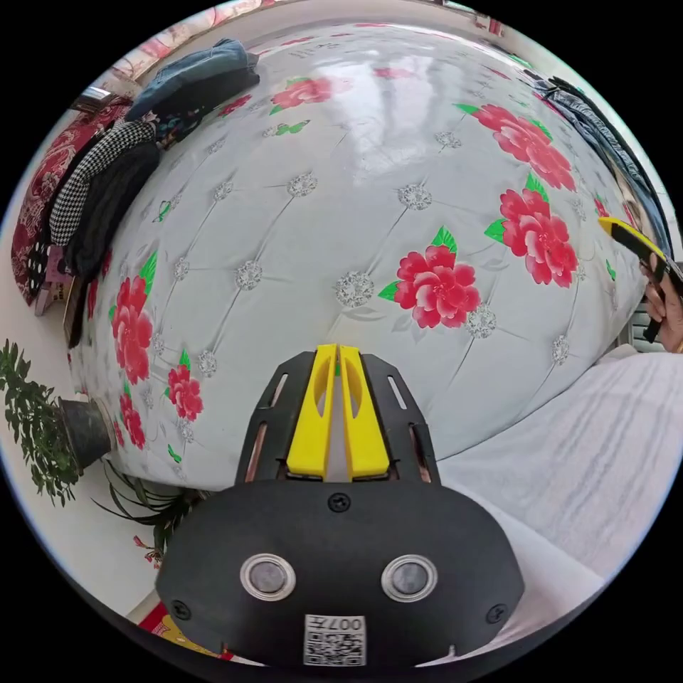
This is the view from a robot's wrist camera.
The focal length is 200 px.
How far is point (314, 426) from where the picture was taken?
0.074 meters
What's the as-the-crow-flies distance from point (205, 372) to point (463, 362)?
0.265 meters
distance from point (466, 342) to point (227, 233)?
0.270 meters
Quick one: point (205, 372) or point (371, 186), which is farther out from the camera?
Point (205, 372)
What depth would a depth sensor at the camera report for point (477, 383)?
0.153 meters
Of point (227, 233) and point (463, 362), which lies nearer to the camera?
Point (463, 362)
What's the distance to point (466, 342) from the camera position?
0.154 meters
